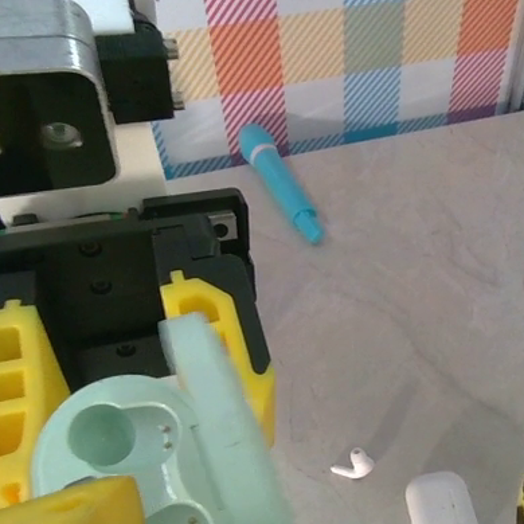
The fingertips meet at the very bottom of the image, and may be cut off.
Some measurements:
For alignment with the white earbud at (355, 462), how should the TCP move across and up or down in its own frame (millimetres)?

23 millimetres to the right, then 209 millimetres down

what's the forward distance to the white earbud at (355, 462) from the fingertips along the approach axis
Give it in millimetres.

about 237 millimetres

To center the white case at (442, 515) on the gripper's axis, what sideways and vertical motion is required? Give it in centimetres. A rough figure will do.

8 centimetres to the right, then 22 centimetres down

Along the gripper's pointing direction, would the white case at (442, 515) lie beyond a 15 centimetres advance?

yes

